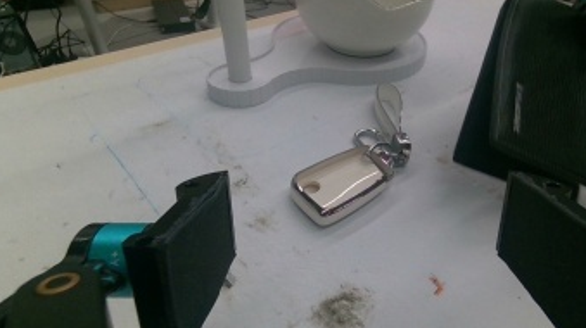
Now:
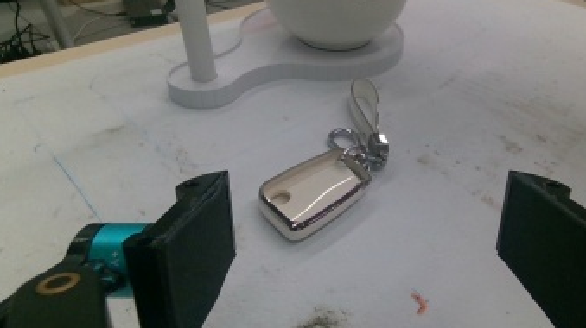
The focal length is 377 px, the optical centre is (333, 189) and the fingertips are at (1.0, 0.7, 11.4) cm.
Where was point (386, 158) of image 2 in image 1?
[408, 156]
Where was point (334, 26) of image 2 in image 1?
[361, 34]
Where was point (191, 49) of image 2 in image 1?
[230, 52]
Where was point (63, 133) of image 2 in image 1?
[115, 126]
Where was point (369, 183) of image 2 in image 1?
[391, 178]
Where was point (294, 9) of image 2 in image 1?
[324, 18]
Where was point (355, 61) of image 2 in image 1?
[380, 67]
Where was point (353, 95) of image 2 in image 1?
[378, 99]
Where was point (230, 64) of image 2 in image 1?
[264, 67]
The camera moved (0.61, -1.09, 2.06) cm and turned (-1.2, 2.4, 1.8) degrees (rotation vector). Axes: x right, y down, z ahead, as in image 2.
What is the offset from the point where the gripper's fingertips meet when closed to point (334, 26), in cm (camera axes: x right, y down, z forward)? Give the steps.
In image 1: (361, 34)
Lens distortion: small
Corrected for the turn = (361, 34) rotated by (1.2, -2.4, -1.8) degrees = (340, 24)
Shift in x = 340 - 334 = 6 px, too small to triangulate
Depth by eye ≈ 32.0 cm
Right of the camera ≈ 0.0 cm
Down from the camera ≈ -14.0 cm
From the fingertips = (right, down, depth) - fingertips = (0.0, -14.0, 32.0) - (1.0, 0.7, 11.4) = (-1.0, -14.7, 20.6) cm
Is that point where the fingertips would close? no
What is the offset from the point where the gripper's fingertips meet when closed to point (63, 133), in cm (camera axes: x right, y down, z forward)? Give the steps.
In image 1: (115, 126)
Lens distortion: small
Corrected for the turn = (115, 126) rotated by (1.2, -2.4, -1.8) degrees = (90, 123)
Shift in x = 90 - 63 = 27 px
Pixels from centre = 90 - 333 = -243 px
Depth = (focal length * move right - pixels from centre * move ahead) / shift = (377 * 0.61 - (-243) * 2.06) / 27 = (229.97 - (-500.58)) / 27 = 730.55 / 27 = 27.1 cm
Right of the camera ≈ -19.7 cm
Down from the camera ≈ -4.1 cm
From the fingertips = (right, down, depth) - fingertips = (-19.7, -4.1, 27.1) - (1.0, 0.7, 11.4) = (-20.7, -4.8, 15.7) cm
Is that point where the fingertips would close? no
